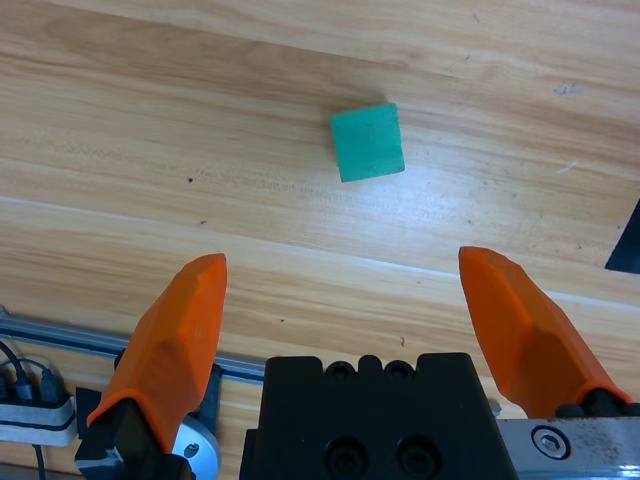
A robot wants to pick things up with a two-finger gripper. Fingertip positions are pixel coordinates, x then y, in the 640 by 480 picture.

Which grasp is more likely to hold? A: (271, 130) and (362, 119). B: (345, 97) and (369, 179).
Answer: B

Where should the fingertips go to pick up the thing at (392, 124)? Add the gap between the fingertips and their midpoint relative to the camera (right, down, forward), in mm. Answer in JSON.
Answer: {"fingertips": [[320, 147], [411, 130]], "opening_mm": 62, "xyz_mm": [31, -71, 267]}

